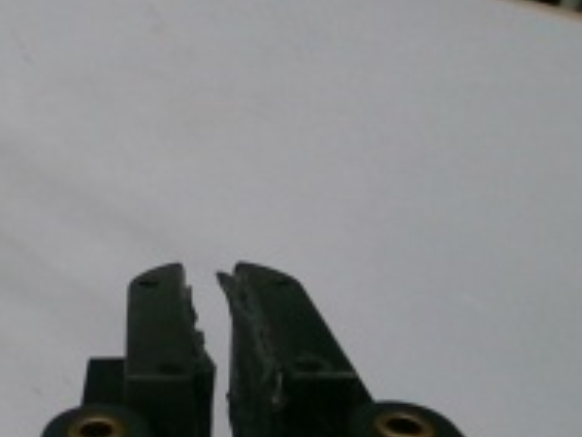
<question>Let me know the depth of the spot at pixel (190,212). I need it in m. Answer in JSON.</question>
<answer>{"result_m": 0.267}</answer>
<question>Give the depth of the spot at pixel (311,233) relative to the camera. I need it in m. Answer in JSON.</question>
<answer>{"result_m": 0.265}</answer>
<question>Give me the range from the camera to the spot at pixel (178,178). I need it in m. Answer in JSON.</question>
<answer>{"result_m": 0.280}</answer>
<question>Say the depth of the spot at pixel (317,218). I need it in m. Answer in JSON.</question>
<answer>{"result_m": 0.271}</answer>
<question>The spot at pixel (38,38) closer than the spot at pixel (295,193)? Answer in JSON.</question>
<answer>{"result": false}</answer>
<question>What distance separates the spot at pixel (453,224) from the camera? I need it in m. Answer in JSON.</question>
<answer>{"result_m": 0.276}</answer>
<question>Distance of the spot at pixel (453,224) relative to the spot at pixel (178,178)? I need it in m. Answer in JSON.</question>
<answer>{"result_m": 0.109}</answer>
<question>Calculate the distance from the spot at pixel (38,38) to the spot at pixel (190,212). I need it in m. Answer in JSON.</question>
<answer>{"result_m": 0.156}</answer>
